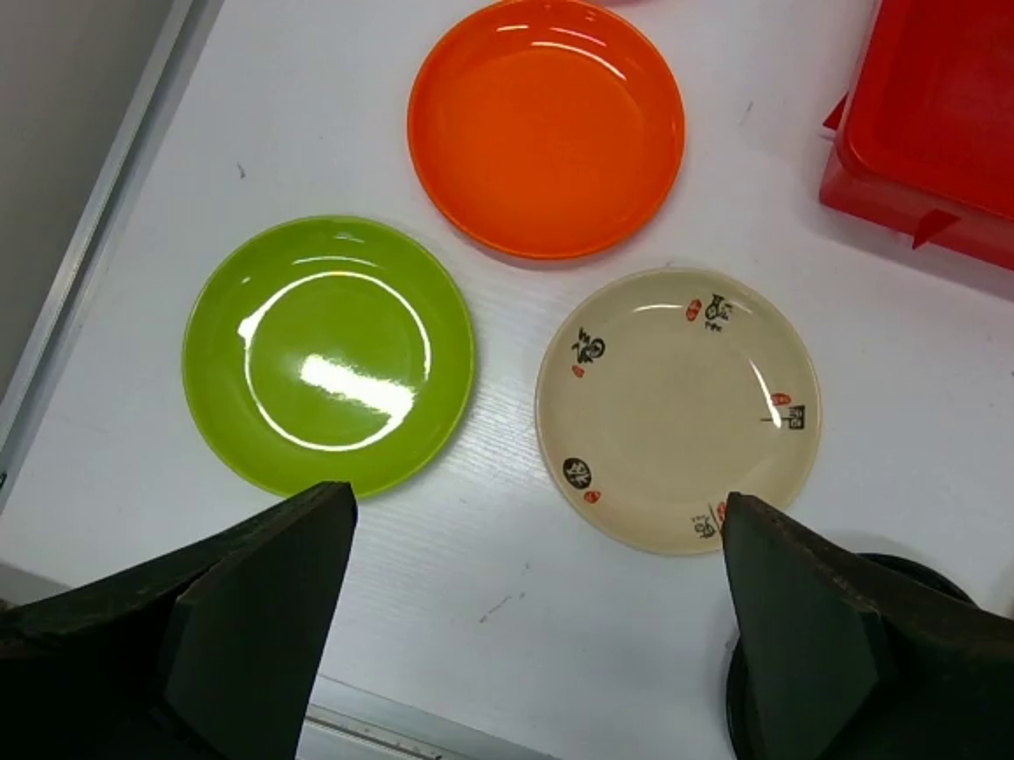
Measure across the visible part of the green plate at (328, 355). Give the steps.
Real size ≈ 14.9 cm
Opposite edges: (183, 357), (476, 357)
Size in the image = 476 - 183 = 293 px
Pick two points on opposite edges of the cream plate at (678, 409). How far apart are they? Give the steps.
Real size ≈ 15.3 cm
Opposite edges: (556, 487), (796, 331)
Size in the image = √((796 - 556)² + (487 - 331)²) = 286 px
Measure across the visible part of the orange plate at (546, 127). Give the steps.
Real size ≈ 15.0 cm
Opposite edges: (407, 129), (685, 129)
Size in the image = 685 - 407 = 278 px
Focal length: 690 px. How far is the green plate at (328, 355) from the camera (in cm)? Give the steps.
Depth = focal length · real size / size in the image = 690 · 14.9 / 293 = 35.1 cm
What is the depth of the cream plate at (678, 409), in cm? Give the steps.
Depth = focal length · real size / size in the image = 690 · 15.3 / 286 = 36.9 cm
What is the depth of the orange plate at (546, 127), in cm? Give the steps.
Depth = focal length · real size / size in the image = 690 · 15.0 / 278 = 37.2 cm
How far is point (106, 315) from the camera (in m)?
0.367
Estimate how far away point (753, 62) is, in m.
0.394
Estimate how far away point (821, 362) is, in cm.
38.0
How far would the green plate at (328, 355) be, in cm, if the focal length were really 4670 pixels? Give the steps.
Depth = focal length · real size / size in the image = 4670 · 14.9 / 293 = 237.5 cm
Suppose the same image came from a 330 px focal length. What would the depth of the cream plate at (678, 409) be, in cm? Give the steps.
Depth = focal length · real size / size in the image = 330 · 15.3 / 286 = 17.7 cm
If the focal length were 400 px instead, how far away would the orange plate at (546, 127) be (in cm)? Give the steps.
Depth = focal length · real size / size in the image = 400 · 15.0 / 278 = 21.6 cm
